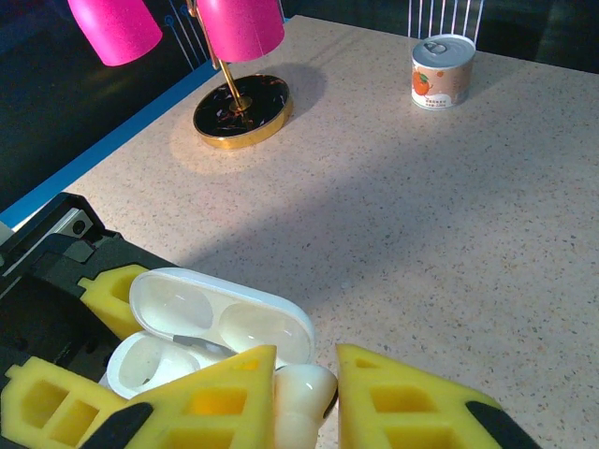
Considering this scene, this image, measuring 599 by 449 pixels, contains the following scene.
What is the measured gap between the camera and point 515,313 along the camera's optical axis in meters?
0.314

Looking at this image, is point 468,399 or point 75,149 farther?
point 75,149

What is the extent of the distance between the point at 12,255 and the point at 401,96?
0.498 meters

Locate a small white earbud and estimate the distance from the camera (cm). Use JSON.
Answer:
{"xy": [301, 393], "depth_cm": 8.6}

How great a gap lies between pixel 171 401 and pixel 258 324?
0.043m

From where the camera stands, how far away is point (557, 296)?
315 mm

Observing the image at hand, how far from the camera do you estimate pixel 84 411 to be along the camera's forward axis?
4.06 inches

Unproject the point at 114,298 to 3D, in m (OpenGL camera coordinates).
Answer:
(-0.062, -0.024, -0.121)

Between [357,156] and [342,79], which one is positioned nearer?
[357,156]

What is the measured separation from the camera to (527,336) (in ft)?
0.991

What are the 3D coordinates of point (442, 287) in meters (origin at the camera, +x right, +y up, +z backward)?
(0.133, -0.056, -0.343)

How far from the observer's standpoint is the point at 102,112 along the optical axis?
63.3 centimetres

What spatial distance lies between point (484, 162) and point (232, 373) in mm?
423

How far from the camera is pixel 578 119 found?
0.423 metres

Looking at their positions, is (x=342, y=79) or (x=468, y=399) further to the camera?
(x=342, y=79)

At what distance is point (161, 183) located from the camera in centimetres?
52.2

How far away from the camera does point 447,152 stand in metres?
0.438

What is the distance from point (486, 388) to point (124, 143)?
60.3cm
